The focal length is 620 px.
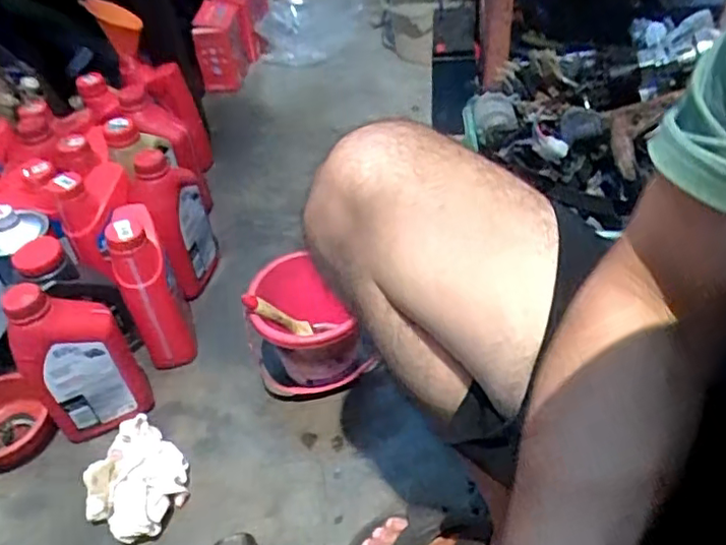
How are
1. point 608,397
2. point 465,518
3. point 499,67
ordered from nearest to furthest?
point 608,397, point 465,518, point 499,67

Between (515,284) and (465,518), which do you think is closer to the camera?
(515,284)

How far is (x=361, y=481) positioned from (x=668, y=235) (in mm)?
492

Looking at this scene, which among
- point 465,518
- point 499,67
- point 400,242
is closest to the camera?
point 400,242

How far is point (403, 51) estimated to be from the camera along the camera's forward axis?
1.333m

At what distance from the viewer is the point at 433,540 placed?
610 mm

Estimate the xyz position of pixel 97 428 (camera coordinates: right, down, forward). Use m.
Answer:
(-0.336, 0.197, 0.778)

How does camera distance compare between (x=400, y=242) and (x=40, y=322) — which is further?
(x=40, y=322)

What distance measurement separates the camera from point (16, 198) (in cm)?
81.9

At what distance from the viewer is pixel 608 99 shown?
77.9cm

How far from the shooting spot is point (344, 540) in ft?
2.192

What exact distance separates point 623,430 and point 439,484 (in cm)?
42.1

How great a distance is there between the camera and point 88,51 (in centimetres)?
139.8

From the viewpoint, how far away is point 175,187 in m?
0.839

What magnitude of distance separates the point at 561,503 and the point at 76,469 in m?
0.650

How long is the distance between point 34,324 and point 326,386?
348 millimetres

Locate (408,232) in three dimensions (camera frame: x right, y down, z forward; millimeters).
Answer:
(28, -25, 385)

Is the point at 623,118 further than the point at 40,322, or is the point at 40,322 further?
the point at 623,118

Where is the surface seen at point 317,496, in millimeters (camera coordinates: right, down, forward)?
(-52, 258, 710)

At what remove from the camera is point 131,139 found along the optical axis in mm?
863

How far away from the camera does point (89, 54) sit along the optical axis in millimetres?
1407

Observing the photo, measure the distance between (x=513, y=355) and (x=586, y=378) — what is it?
0.249 ft

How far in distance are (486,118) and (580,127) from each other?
0.694 ft
